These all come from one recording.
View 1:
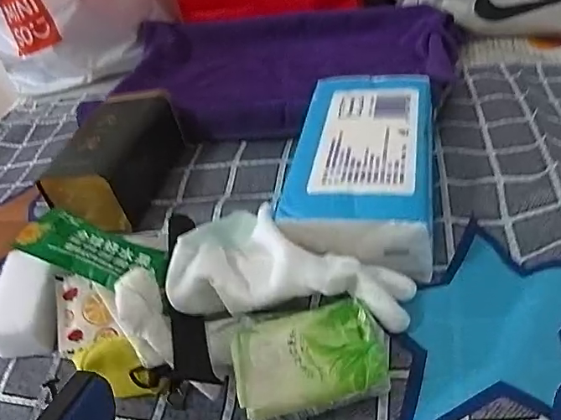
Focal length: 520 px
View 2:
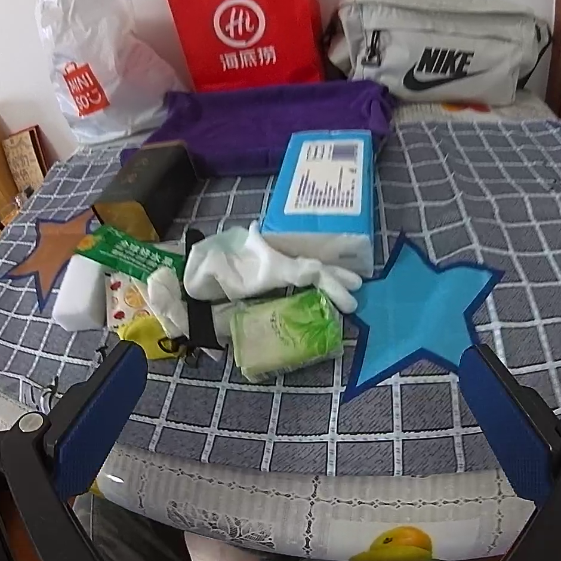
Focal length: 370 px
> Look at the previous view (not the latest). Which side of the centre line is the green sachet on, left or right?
Left.
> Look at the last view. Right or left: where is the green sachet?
Left.
